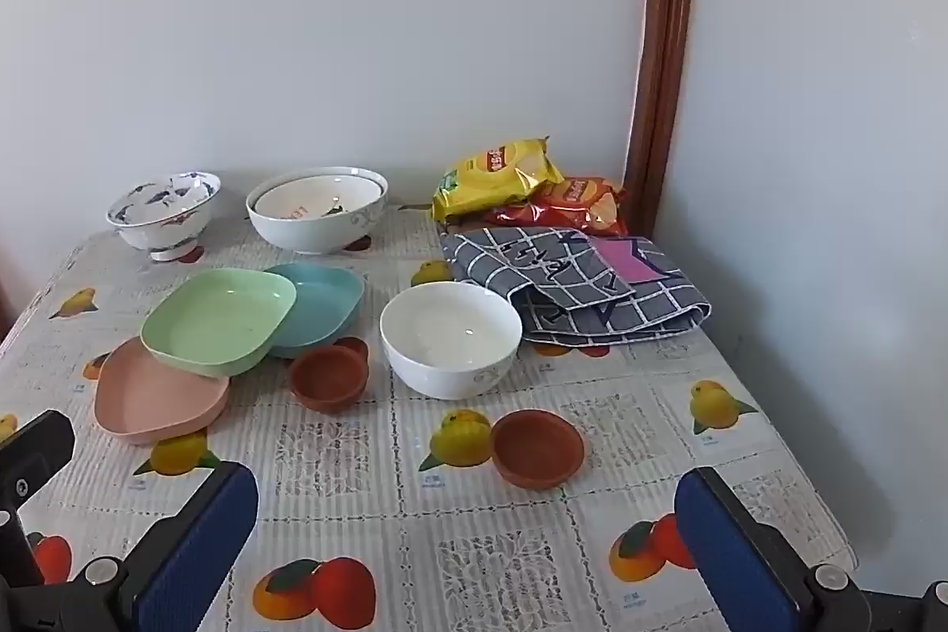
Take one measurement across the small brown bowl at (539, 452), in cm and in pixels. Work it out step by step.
Real size ≈ 6.9 cm
Opposite edges: (492, 449), (584, 449)
Size in pixels = 584 − 492 = 92 px
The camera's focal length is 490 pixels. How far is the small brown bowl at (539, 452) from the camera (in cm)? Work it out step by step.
Distance from the camera = focal length × real size / size in pixels = 490 × 6.9 / 92 = 36.8 cm
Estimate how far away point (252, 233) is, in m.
0.67
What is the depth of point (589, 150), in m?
0.79
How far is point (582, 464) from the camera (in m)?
0.35
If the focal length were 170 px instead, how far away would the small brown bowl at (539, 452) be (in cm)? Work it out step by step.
Distance from the camera = focal length × real size / size in pixels = 170 × 6.9 / 92 = 12.8 cm
